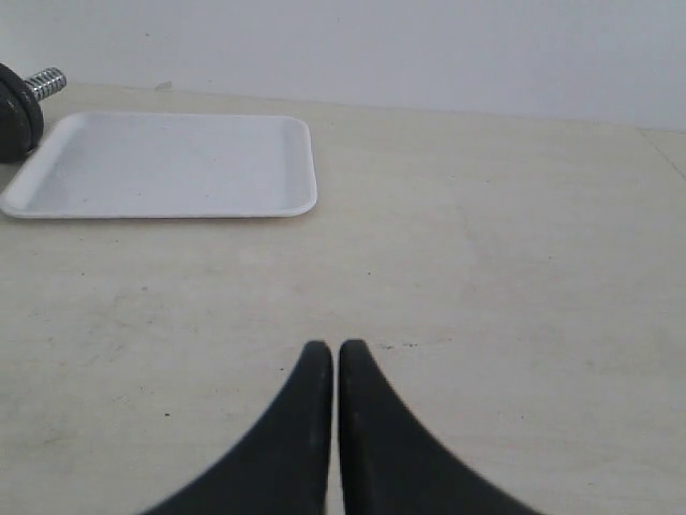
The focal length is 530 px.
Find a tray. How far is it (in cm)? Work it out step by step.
Location: (161, 166)
Edges: (21, 165), (313, 165)
Apparent size = 313 - 21 = 292 px
True size ≈ 26.5 cm
Depth = focal length · true size / apparent size = 530 · 26.5 / 292 = 48.1 cm
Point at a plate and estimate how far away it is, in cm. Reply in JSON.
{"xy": [182, 166], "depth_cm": 51.8}
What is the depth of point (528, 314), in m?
0.382
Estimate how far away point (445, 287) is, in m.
0.400
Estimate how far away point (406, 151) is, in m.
0.581
